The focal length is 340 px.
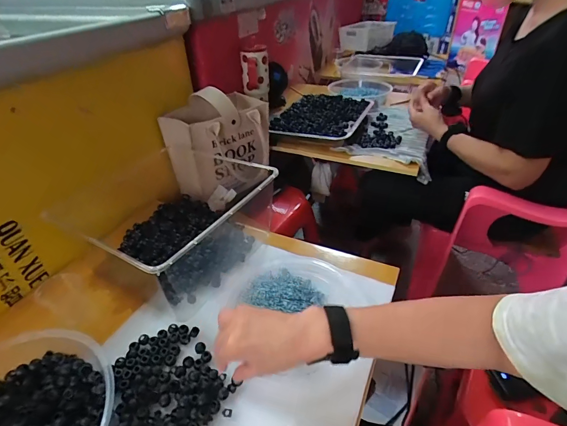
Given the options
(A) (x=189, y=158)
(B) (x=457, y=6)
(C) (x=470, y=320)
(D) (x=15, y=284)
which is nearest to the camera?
(C) (x=470, y=320)

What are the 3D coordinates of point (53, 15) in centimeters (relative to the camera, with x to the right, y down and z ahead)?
(-66.3, -56.9, 96.5)

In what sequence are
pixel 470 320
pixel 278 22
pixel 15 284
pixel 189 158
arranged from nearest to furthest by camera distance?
pixel 470 320 → pixel 15 284 → pixel 189 158 → pixel 278 22

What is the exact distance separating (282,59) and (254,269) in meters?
1.00

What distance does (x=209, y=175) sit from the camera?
2.801 ft

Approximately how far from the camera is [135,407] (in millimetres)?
453

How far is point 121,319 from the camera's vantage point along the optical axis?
0.61 m

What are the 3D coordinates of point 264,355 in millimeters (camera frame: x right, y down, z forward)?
(-22, 164, 388)

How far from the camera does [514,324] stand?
335 mm

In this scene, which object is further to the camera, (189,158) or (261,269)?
(189,158)

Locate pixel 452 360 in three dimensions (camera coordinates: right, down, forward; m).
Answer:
(0.191, 0.166, 0.379)

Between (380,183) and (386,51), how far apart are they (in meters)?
0.93

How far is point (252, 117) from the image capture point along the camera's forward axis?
0.85 meters

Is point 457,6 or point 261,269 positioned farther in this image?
point 457,6

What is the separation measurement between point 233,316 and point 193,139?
0.48m

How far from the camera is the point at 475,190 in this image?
81.2 cm

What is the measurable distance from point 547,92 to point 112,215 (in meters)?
1.09

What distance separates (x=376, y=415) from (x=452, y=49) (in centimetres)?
189.6

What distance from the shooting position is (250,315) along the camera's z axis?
42.3 centimetres

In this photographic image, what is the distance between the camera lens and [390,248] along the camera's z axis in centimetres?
131.6

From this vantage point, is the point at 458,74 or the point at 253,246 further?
the point at 458,74

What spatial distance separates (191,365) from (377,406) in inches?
18.92

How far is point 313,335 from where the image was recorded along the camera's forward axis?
1.270 ft
